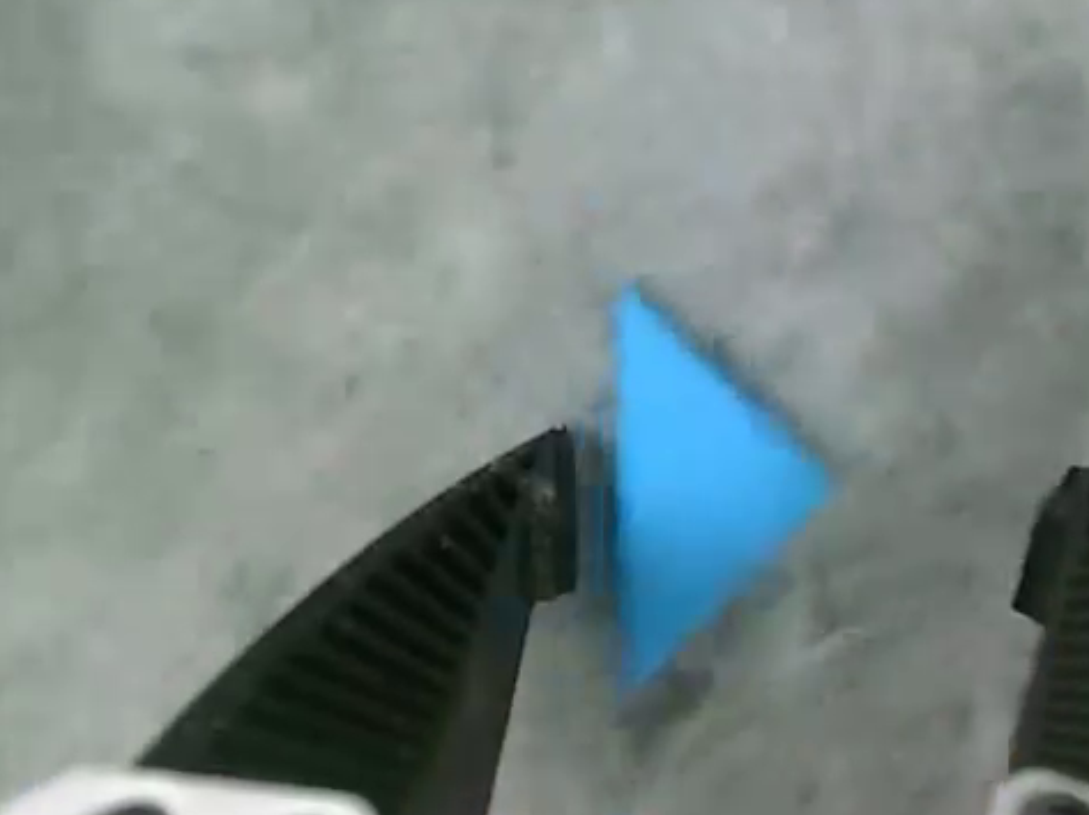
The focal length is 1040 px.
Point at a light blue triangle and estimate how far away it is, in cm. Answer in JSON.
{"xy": [687, 475], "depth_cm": 12.4}
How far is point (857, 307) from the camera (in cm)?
13.2
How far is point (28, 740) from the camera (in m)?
0.12
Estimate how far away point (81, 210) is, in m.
0.11
